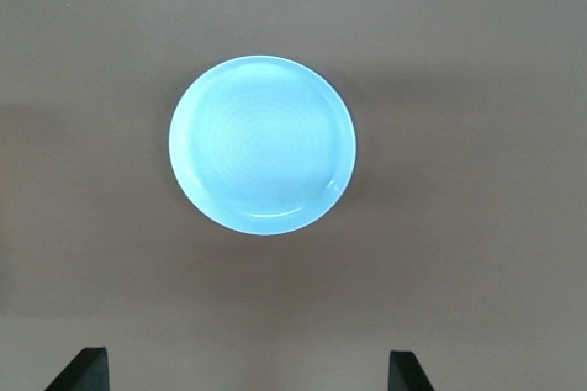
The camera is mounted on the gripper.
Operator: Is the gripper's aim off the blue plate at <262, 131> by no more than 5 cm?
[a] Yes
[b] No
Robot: [b] No
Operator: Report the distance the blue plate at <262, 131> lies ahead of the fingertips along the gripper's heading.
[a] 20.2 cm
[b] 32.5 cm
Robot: [b] 32.5 cm
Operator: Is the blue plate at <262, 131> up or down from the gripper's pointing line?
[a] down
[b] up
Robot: [b] up
